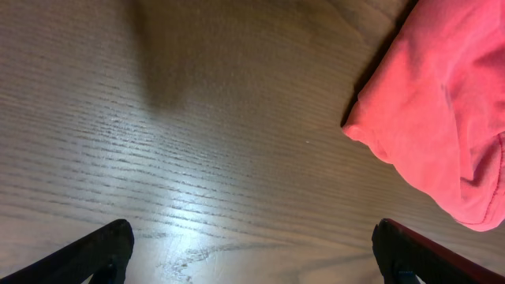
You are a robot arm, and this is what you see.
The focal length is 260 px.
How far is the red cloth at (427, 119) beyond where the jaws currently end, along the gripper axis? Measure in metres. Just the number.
0.122

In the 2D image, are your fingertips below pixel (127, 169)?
yes

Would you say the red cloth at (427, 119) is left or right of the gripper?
right

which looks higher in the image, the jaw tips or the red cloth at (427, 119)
the red cloth at (427, 119)

